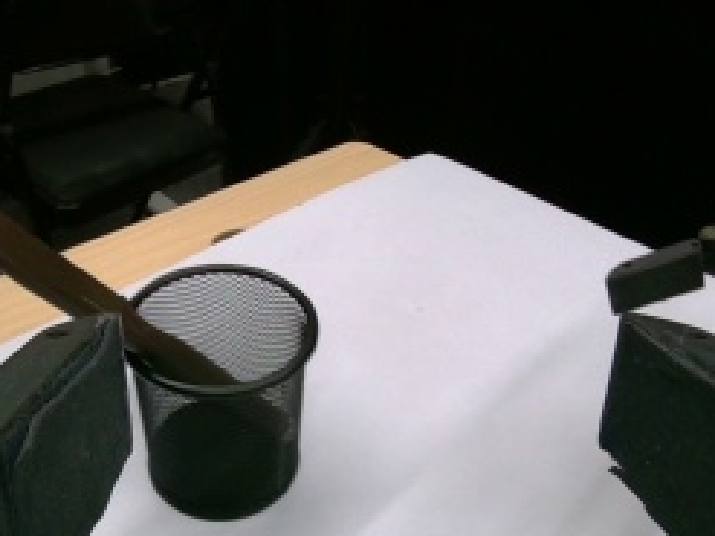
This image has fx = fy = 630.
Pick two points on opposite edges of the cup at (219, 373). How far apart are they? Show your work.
True span ≈ 12.8 cm
Opposite edges: (206, 516), (230, 265)
Apparent span = √((230 - 206)² + (516 - 265)²) = 252 px
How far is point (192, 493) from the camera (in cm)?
31.0
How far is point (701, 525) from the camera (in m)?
0.082
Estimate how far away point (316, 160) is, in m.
0.682
